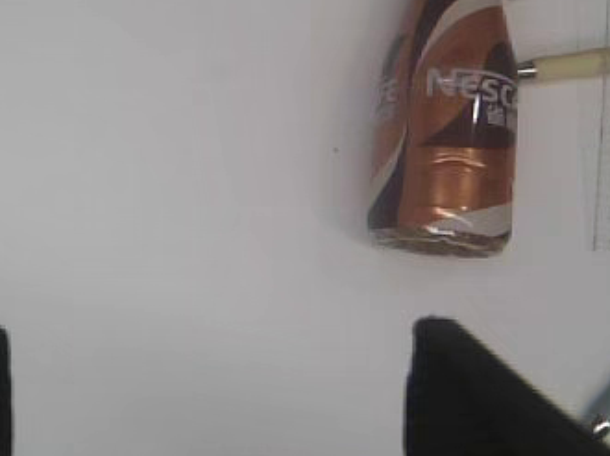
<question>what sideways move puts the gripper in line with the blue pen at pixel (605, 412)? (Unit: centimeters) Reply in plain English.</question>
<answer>The left-right offset of the blue pen at pixel (605, 412) with respect to the end effector is 16.9 cm to the right.</answer>
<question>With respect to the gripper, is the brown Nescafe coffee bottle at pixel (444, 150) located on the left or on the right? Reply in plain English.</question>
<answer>Measured against the claw, the brown Nescafe coffee bottle at pixel (444, 150) lies right.</answer>
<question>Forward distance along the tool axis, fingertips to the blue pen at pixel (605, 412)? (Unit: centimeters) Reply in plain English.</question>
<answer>Projected onto the approach axis, the distance from the fingertips to the blue pen at pixel (605, 412) comes to 22.0 cm.</answer>
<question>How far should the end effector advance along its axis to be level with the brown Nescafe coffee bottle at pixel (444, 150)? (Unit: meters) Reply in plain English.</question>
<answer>Measured along the approach axis, the fingertips are short of the brown Nescafe coffee bottle at pixel (444, 150) by 0.231 m.</answer>
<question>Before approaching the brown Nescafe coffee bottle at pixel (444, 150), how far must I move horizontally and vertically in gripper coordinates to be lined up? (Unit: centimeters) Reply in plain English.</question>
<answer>Aligning the claw with the brown Nescafe coffee bottle at pixel (444, 150) in the tool frame takes 9.4 cm to the right and 5.6 cm down.</answer>
